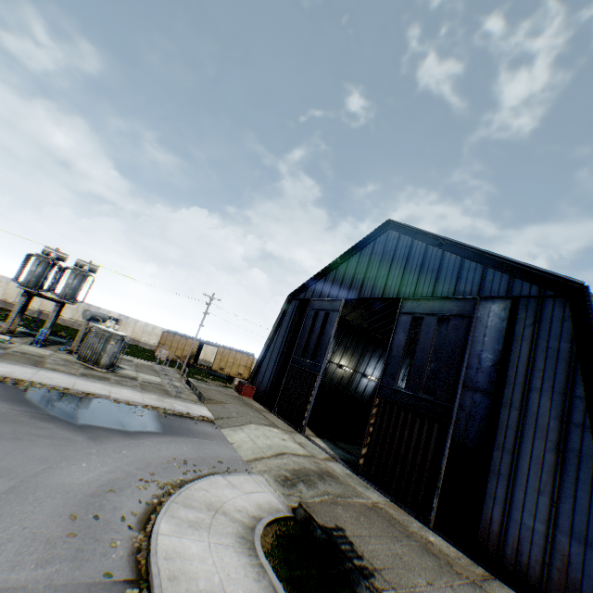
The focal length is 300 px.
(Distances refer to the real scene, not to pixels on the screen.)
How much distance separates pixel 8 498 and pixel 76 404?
815 centimetres

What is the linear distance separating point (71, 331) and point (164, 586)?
125 ft

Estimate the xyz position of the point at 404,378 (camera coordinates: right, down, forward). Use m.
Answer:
(15.06, 11.44, 41.38)

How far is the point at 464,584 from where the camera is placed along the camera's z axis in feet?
29.8

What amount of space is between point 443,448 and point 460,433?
3.43 ft

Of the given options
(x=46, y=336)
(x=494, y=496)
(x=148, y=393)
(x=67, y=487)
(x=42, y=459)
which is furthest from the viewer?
(x=46, y=336)

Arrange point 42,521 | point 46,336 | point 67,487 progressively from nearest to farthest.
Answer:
point 42,521, point 67,487, point 46,336

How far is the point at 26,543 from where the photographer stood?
6234mm

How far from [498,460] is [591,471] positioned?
9.06 feet

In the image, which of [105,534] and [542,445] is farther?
[542,445]

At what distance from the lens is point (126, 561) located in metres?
6.62

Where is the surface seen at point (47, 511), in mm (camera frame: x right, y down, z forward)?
(-6096, 5279, 7266)

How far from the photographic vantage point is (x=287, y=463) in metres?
14.7

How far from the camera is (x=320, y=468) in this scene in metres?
15.2

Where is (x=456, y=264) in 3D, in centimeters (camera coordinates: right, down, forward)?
(898, -180, 1666)

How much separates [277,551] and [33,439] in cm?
898

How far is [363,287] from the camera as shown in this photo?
880 inches

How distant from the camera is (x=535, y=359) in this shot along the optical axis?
39.4 ft

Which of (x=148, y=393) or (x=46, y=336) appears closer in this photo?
(x=148, y=393)

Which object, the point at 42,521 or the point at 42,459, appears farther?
the point at 42,459

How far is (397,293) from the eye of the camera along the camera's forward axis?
1941cm

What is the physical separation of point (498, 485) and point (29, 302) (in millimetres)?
32858

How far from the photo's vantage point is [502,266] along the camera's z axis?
1452 centimetres
